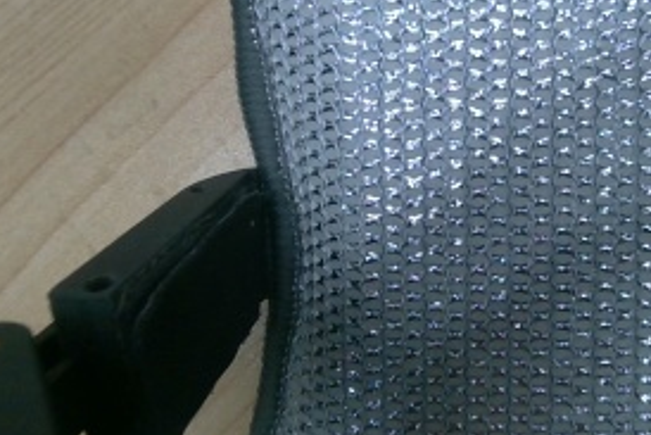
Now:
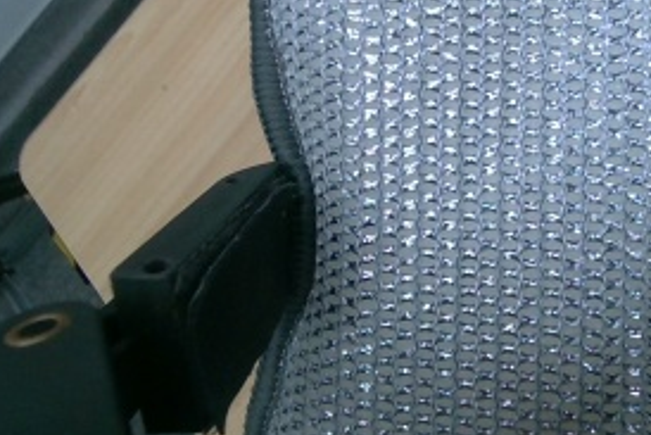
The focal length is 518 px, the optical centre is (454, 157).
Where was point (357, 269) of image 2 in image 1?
moved
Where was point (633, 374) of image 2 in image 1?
moved
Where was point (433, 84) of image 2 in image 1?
moved
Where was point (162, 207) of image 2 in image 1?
out of view
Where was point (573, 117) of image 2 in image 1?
moved
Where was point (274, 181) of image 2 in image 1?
on the gripper
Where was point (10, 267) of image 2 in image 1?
out of view
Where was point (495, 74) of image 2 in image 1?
moved
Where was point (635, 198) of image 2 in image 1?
moved
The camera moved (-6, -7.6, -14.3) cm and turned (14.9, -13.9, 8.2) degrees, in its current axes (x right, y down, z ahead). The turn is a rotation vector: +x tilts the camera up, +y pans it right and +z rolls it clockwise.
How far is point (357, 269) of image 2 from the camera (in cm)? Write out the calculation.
Match in image 1: it moved, so can't triangulate
Depth ≈ 8.4 cm
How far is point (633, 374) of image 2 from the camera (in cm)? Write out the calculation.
Match in image 1: it moved, so can't triangulate
Depth ≈ 8.1 cm
